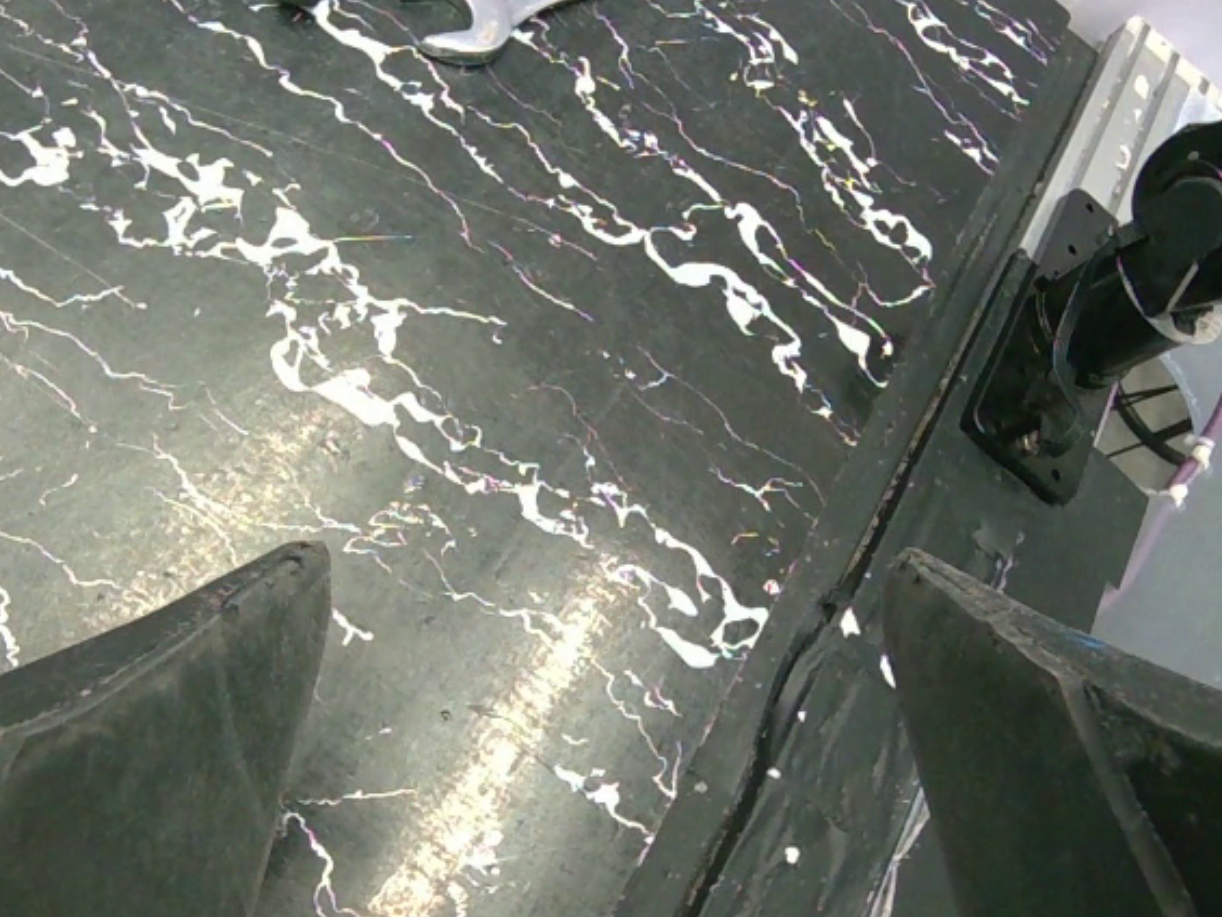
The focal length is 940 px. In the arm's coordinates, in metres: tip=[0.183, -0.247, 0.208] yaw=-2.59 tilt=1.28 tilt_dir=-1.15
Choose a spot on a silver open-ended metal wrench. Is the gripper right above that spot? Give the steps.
Silver open-ended metal wrench: pixel (502, 1)
Going straight down, the gripper lands at: (382, 699)
Offset right in the picture: about 0.023 m
Offset up in the picture: about 0.308 m
Picture right, in the arm's axes = (cos(yaw), sin(yaw)) = (cos(-2.59), sin(-2.59)) = (-0.852, -0.524)
Picture up, in the arm's axes = (-sin(yaw), cos(yaw)) = (0.524, -0.852)
Move = offset right * picture right + offset up * picture up = 0.023 * (-0.852, -0.524) + 0.308 * (0.524, -0.852) = (0.142, -0.274) m
Target = tip + move = (0.183, -0.247) + (0.142, -0.274) = (0.325, -0.521) m
Distance to move = sqrt(0.142^2 + (-0.274)^2) = 0.309 m
Lined up (within 0.02 m)? 0.309 >= 0.02, so no
